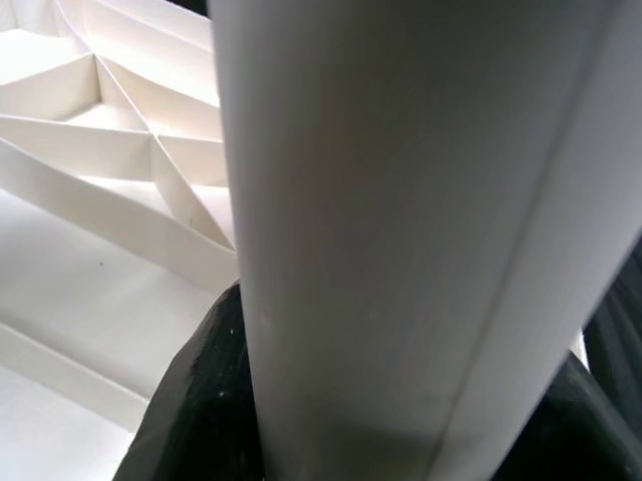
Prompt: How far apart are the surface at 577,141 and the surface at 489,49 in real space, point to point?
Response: I get 15 millimetres.

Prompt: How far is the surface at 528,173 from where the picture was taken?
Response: About 47 millimetres from the camera.

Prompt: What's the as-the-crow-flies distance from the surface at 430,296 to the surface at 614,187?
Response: That's roughly 26 millimetres.

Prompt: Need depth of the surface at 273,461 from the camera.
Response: Maybe 62 millimetres.

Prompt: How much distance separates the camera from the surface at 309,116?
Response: Somewhere near 50 millimetres.

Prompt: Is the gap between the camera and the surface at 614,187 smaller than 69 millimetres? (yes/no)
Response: yes

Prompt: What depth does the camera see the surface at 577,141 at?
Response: It's 46 millimetres away.

